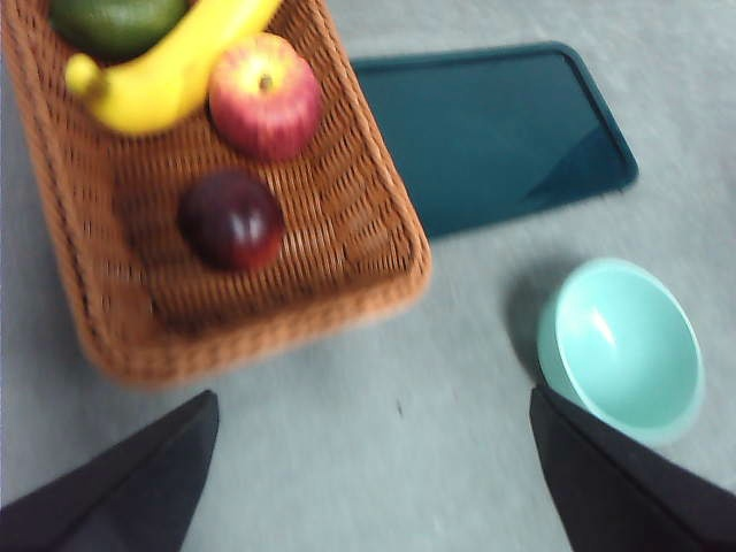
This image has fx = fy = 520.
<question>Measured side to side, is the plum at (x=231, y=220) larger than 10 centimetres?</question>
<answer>No.</answer>
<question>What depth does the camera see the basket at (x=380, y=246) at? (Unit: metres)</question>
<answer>0.34 metres.</answer>
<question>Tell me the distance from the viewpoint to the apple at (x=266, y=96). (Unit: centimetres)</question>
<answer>31 centimetres.</answer>
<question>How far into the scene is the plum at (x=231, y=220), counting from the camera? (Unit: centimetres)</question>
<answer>29 centimetres.</answer>
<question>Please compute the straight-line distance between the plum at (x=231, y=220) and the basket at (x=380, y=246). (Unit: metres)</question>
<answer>0.10 metres.</answer>
